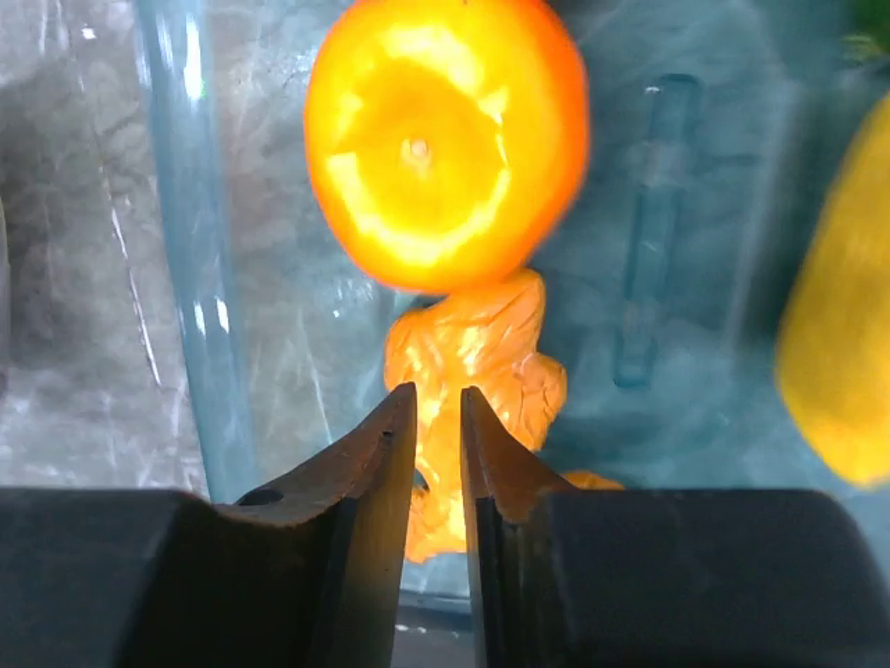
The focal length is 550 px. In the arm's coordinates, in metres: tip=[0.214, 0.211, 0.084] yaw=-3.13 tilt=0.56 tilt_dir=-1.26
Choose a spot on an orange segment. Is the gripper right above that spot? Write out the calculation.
Orange segment: at (480, 355)
Spot straight below the gripper: (459, 353)
Offset right in the image ≈ 0.007 m
Offset up in the image ≈ 0.000 m
Image right, in the arm's axes = (cos(yaw), sin(yaw)) = (cos(-3.13), sin(-3.13)) = (-1.000, -0.012)
Image up, in the arm's axes = (-sin(yaw), cos(yaw)) = (0.012, -1.000)
Move = offset right * image right + offset up * image up = 0.007 * (-1.000, -0.012) + 0.000 * (0.012, -1.000) = (-0.007, 0.000) m
New position = tip + move = (0.214, 0.211) + (-0.007, 0.000) = (0.207, 0.211) m
Length of the move = sqrt((-0.007)^2 + 0.000^2) = 0.007 m
Lined up (within 0.02 m)? 0.007 < 0.02, so yes
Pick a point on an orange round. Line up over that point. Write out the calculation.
Orange round: at (438, 139)
Spot straight below the gripper: (459, 353)
Offset right in the image ≈ -0.001 m
Offset up in the image ≈ 0.066 m
Image right, in the arm's axes = (cos(yaw), sin(yaw)) = (cos(-3.13), sin(-3.13)) = (-1.000, -0.012)
Image up, in the arm's axes = (-sin(yaw), cos(yaw)) = (0.012, -1.000)
Move = offset right * image right + offset up * image up = -0.001 * (-1.000, -0.012) + 0.066 * (0.012, -1.000) = (0.002, -0.066) m
New position = tip + move = (0.214, 0.211) + (0.002, -0.066) = (0.216, 0.145) m
Length of the move = sqrt(0.002^2 + (-0.066)^2) = 0.066 m
Lined up to begin with (within 0.02 m)? 0.066 >= 0.02, so no
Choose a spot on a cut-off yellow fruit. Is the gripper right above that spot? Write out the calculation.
Cut-off yellow fruit: at (842, 320)
Spot straight below the gripper: (459, 353)
Offset right in the image ≈ 0.111 m
Offset up in the image ≈ 0.018 m
Image right, in the arm's axes = (cos(yaw), sin(yaw)) = (cos(-3.13), sin(-3.13)) = (-1.000, -0.012)
Image up, in the arm's axes = (-sin(yaw), cos(yaw)) = (0.012, -1.000)
Move = offset right * image right + offset up * image up = 0.111 * (-1.000, -0.012) + 0.018 * (0.012, -1.000) = (-0.111, -0.019) m
New position = tip + move = (0.214, 0.211) + (-0.111, -0.019) = (0.103, 0.192) m
Length of the move = sqrt((-0.111)^2 + (-0.019)^2) = 0.113 m
Lined up (within 0.02 m)? 0.113 >= 0.02, so no
